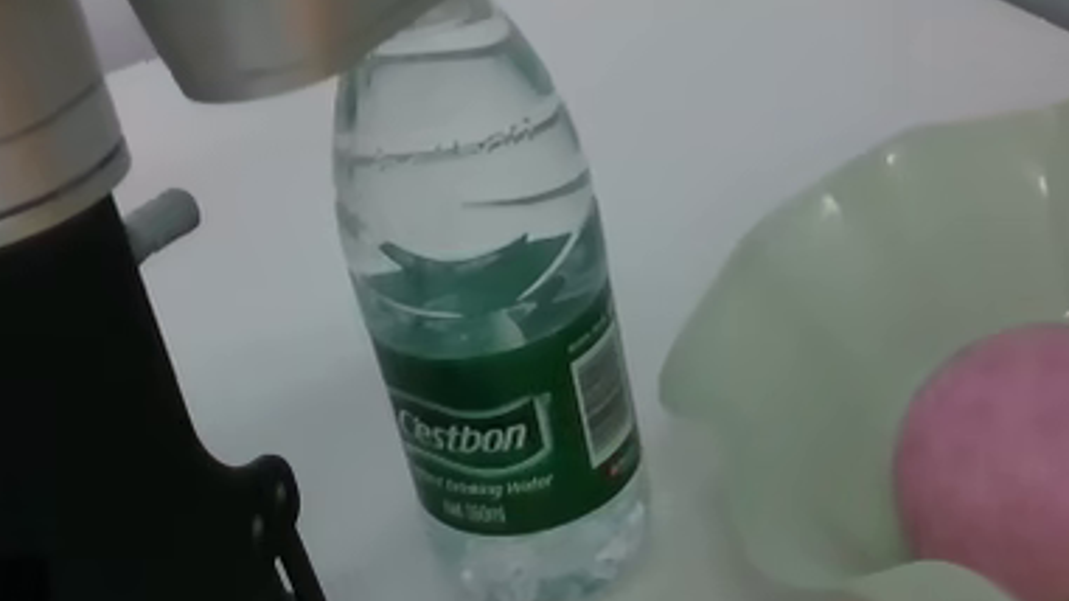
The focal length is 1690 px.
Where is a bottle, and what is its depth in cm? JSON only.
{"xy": [469, 226], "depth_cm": 36.8}
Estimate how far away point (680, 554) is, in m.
0.443
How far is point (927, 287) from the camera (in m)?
0.464
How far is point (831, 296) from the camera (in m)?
0.450
